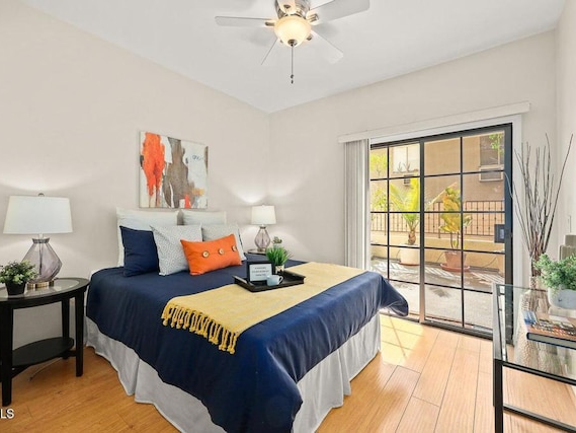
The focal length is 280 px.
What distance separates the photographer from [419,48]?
2571mm

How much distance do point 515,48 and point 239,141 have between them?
10.3ft

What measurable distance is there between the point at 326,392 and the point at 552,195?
7.93ft

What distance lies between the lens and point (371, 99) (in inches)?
131

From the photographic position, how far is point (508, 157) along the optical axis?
2.52 metres

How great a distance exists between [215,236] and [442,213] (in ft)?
7.93

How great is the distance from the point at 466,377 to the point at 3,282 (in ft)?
10.6

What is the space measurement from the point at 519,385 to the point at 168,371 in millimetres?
2373

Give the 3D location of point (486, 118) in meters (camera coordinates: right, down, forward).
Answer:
(1.84, -0.91, 2.52)

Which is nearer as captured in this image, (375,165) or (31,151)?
(31,151)

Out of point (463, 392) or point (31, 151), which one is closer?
point (463, 392)

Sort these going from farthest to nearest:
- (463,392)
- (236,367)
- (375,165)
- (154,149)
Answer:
1. (375,165)
2. (154,149)
3. (463,392)
4. (236,367)

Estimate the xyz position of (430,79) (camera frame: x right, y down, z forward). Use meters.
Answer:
(1.51, -1.44, 2.89)

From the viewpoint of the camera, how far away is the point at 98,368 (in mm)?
2180

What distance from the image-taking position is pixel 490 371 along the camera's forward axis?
2.09 meters

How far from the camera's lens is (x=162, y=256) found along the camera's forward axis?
7.82ft

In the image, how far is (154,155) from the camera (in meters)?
2.96

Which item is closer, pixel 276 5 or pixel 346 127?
pixel 276 5

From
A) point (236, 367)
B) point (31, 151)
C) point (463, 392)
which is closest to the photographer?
point (236, 367)

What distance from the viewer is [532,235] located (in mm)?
2159

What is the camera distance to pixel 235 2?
2055 mm

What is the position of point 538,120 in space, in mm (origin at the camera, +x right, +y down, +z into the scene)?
(2166, -833, 2348)

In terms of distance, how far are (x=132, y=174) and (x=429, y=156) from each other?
10.3ft
